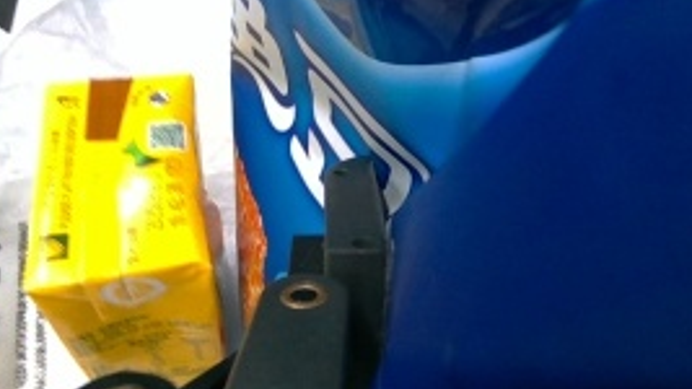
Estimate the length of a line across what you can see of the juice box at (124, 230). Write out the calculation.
Real size ≈ 3.9 cm
Edge pixels: (29, 241), (204, 222)
Size in pixels = sqrt((204 - 29)^2 + (241 - 222)^2) = 176 px
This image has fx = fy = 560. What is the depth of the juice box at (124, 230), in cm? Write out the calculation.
Distance from the camera = focal length * real size / size in pixels = 560 * 3.9 / 176 = 12.4 cm
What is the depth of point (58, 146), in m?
0.143
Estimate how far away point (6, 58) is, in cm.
23.9
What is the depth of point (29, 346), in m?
0.212
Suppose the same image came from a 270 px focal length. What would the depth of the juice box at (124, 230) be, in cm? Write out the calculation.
Distance from the camera = focal length * real size / size in pixels = 270 * 3.9 / 176 = 6.0 cm
